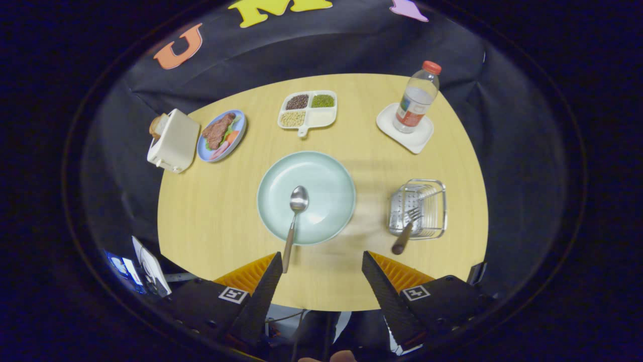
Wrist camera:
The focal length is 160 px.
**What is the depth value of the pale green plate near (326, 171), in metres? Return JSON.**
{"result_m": 0.336}

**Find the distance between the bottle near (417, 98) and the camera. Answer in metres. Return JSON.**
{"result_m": 0.223}

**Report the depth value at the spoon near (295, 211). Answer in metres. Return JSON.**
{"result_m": 0.315}

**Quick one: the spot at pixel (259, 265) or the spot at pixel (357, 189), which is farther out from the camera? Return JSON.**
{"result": "spot at pixel (357, 189)"}

